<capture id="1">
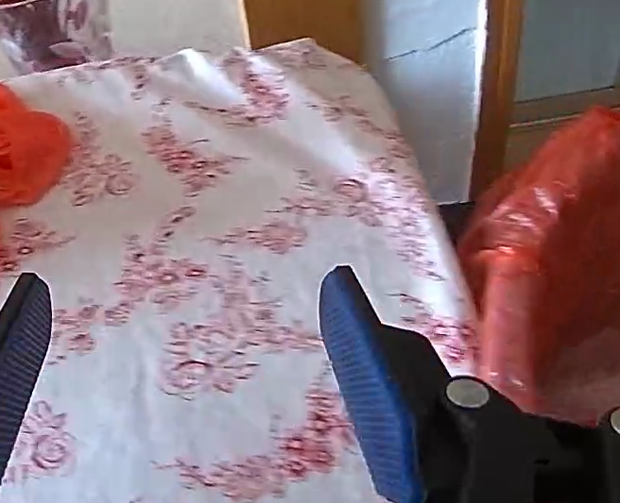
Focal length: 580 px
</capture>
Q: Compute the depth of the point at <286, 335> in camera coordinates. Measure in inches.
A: 9.1 inches, roughly.
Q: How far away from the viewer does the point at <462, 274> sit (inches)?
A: Somewhere near 9.4 inches.
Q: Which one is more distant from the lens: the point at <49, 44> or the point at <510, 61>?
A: The more distant is the point at <510, 61>.
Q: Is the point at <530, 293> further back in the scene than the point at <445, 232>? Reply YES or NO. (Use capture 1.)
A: NO.
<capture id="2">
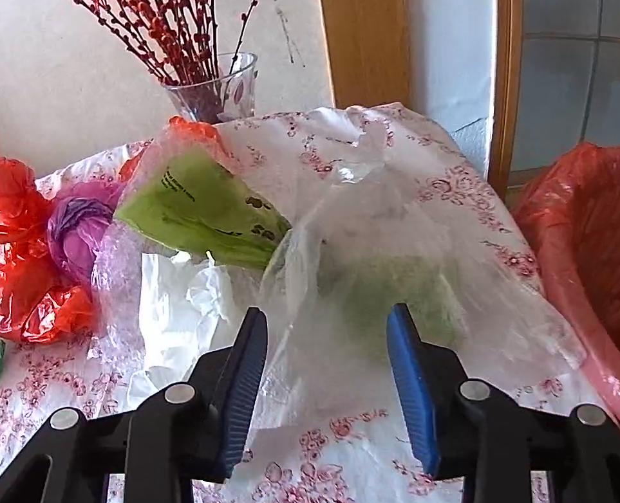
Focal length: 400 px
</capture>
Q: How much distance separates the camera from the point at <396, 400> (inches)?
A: Approximately 6.8 inches.
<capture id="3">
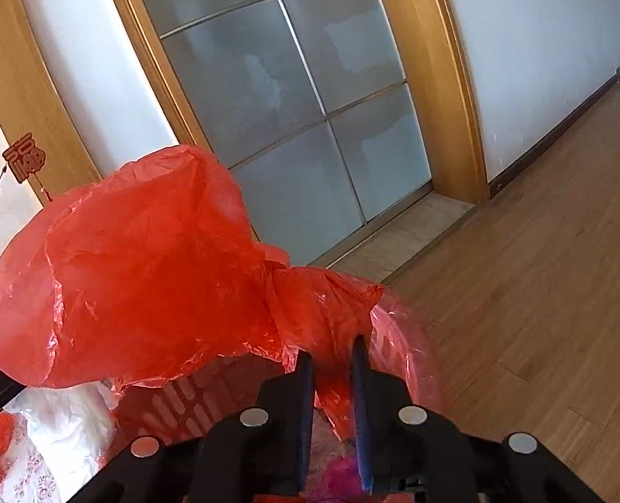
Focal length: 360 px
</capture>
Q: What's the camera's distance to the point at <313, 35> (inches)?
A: Estimated at 44.9 inches.
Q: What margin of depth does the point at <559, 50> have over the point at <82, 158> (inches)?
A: Roughly 30.4 inches farther from the camera.
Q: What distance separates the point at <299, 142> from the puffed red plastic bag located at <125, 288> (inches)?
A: I'd say 49.3 inches.
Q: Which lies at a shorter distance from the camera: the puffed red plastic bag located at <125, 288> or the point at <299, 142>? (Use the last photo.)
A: the puffed red plastic bag located at <125, 288>
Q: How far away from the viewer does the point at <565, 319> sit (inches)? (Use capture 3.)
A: Depth: 34.1 inches.
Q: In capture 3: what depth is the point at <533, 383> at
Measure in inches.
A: Estimated at 30.3 inches.
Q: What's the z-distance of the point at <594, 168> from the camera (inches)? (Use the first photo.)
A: Approximately 9.8 inches.
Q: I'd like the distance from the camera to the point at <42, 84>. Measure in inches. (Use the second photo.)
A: Roughly 27.9 inches.
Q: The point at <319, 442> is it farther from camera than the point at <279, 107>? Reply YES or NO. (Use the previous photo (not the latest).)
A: NO.
